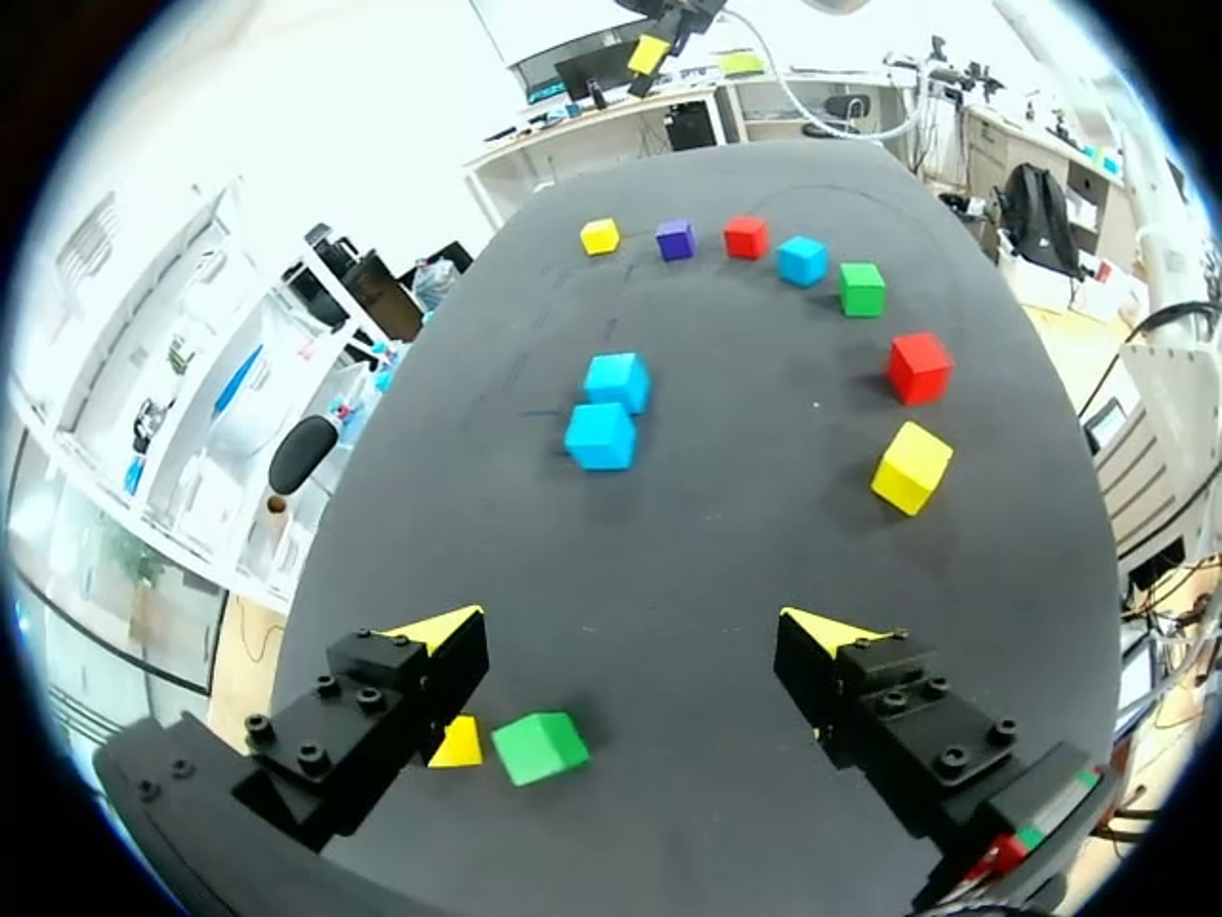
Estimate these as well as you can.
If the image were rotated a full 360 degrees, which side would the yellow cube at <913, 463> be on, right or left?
right
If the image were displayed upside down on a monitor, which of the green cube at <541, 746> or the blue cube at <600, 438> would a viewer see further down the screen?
the blue cube
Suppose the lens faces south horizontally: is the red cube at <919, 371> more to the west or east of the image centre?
west
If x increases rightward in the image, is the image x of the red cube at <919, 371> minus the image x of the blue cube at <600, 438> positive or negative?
positive
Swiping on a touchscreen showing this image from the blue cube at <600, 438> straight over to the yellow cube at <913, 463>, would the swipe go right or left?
right
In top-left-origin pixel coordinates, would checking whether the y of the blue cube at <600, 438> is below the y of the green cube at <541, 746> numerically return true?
yes
